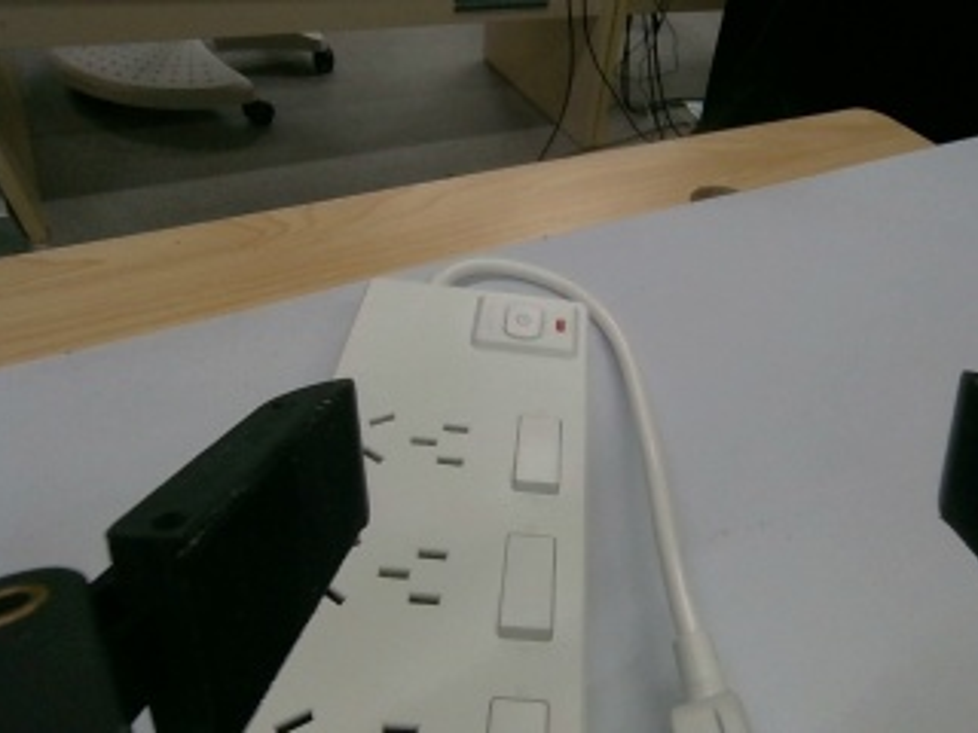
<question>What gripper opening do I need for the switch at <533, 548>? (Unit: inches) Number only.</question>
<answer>0.5</answer>
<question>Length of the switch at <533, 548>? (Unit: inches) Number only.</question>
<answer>1.1</answer>
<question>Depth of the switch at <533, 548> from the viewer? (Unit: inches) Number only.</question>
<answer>7.3</answer>
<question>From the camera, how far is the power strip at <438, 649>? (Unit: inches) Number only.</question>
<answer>6.4</answer>
